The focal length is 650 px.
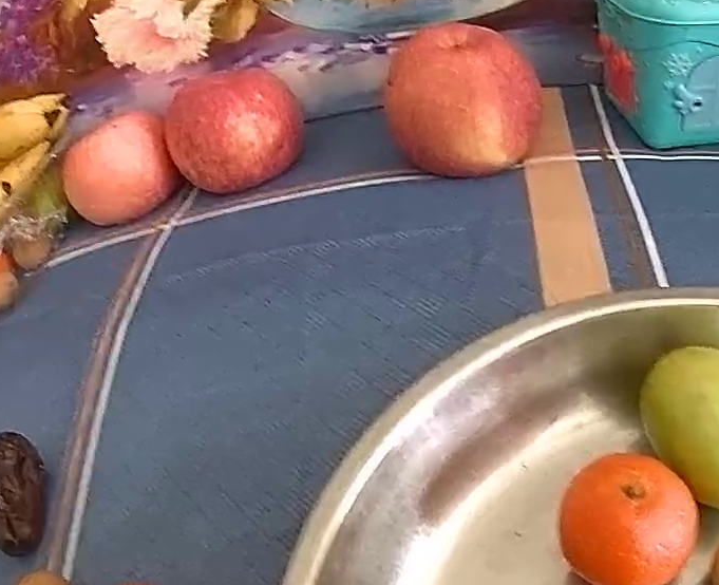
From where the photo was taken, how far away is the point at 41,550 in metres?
0.23

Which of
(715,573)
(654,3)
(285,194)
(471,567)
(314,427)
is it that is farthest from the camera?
(285,194)

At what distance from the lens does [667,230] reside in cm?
24.7

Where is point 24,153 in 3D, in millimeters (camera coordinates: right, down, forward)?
(-216, -104, 379)

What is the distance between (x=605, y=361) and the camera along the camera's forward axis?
0.20 m

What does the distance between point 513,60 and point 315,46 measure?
13.8 centimetres

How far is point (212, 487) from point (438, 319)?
0.344 feet

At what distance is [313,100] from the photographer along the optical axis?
1.302ft

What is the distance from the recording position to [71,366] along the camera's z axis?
30.0 cm

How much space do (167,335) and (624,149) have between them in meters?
0.24

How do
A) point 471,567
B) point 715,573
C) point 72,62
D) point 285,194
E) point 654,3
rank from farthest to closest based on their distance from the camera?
point 72,62, point 285,194, point 654,3, point 471,567, point 715,573

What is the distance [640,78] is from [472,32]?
0.269 feet

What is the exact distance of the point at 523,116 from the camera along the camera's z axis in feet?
0.95

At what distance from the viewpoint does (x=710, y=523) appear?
0.17 m

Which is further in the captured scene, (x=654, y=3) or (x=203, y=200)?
(x=203, y=200)

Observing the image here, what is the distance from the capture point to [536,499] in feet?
0.61

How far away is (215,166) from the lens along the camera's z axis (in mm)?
345

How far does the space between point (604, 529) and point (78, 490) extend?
20.8cm

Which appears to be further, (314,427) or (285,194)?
(285,194)

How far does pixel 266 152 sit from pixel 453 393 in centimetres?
20.3

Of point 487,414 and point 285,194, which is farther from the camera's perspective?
point 285,194

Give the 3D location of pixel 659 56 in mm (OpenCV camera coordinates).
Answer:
(130, -118, 265)

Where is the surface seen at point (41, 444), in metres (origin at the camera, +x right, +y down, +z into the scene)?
(-0.150, 0.060, 0.272)
